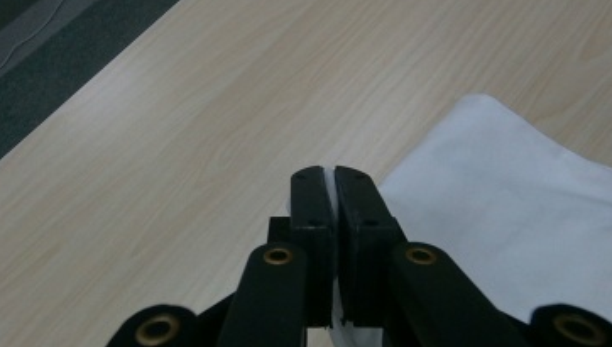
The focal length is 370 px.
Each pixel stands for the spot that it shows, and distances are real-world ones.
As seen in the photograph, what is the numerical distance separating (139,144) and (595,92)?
385 mm

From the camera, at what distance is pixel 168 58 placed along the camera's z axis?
354mm

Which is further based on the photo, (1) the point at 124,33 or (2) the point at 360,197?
(1) the point at 124,33

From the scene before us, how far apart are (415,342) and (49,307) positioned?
31.6cm

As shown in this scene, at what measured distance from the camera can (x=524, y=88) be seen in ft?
0.997

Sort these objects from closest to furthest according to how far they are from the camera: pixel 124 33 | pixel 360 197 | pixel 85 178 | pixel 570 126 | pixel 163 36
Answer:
1. pixel 360 197
2. pixel 570 126
3. pixel 85 178
4. pixel 163 36
5. pixel 124 33

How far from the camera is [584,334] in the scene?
0.182 feet

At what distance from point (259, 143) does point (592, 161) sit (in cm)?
25.0

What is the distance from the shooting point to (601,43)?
0.313 metres

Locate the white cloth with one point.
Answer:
(535,222)

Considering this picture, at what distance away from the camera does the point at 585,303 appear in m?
0.221

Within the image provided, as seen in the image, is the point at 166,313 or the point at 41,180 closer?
the point at 166,313

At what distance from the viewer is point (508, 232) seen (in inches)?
9.54

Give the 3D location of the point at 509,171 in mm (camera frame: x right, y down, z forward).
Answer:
(143, -1, 259)

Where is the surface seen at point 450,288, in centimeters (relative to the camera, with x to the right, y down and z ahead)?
(2.4, 1.9, 6.1)

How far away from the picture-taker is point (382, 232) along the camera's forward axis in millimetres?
75

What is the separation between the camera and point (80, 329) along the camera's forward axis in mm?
271

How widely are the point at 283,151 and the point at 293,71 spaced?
8.0cm
